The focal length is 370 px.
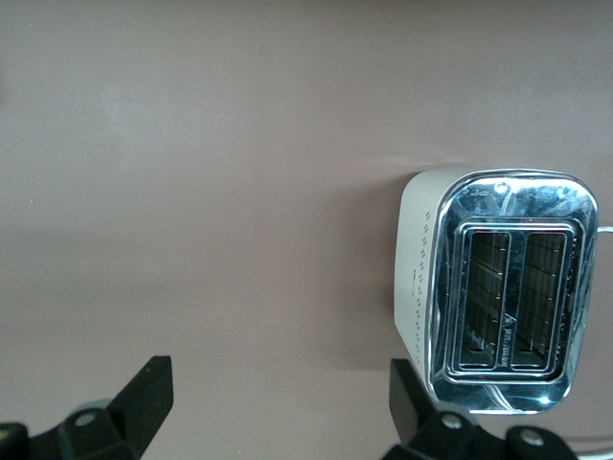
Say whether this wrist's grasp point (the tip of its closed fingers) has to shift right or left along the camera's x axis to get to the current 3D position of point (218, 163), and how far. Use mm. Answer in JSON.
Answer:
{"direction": "left", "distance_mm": 113}

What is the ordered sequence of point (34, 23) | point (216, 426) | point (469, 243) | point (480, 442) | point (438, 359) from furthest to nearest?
point (216, 426)
point (34, 23)
point (438, 359)
point (469, 243)
point (480, 442)

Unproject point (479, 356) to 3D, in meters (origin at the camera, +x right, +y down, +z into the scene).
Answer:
(0.173, 0.126, 0.374)

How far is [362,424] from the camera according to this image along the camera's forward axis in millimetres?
575

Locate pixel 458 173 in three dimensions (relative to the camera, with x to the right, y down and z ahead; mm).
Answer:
(151, -58, 373)

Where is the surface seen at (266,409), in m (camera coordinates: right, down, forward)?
(-0.065, 0.276, 0.572)

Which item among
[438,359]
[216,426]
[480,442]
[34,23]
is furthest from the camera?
[216,426]

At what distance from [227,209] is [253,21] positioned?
0.249 metres

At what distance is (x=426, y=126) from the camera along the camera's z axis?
498 millimetres

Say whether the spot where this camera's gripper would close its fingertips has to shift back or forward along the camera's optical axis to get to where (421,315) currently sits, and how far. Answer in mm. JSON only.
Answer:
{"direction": "forward", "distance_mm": 217}

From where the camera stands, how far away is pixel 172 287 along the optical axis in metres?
0.540

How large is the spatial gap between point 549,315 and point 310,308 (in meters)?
0.297

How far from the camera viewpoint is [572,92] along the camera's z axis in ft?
1.601

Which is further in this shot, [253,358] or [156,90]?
[253,358]

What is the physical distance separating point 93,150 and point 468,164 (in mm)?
518

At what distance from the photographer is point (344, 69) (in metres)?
0.488

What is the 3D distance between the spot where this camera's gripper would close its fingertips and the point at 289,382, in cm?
43.6

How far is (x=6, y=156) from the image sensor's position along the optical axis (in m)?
0.512

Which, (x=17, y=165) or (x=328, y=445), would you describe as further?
(x=328, y=445)

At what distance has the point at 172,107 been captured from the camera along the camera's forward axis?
49.8cm

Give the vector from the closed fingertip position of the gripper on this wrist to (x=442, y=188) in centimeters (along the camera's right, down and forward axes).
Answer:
(14.1, -10.2, 19.9)

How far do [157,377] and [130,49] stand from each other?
1.619ft

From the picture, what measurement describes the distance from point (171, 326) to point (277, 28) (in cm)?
44.4

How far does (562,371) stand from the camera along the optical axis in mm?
366

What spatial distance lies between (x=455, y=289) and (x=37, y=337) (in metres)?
0.597

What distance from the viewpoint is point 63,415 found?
57.7 cm

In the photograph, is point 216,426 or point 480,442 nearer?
point 480,442
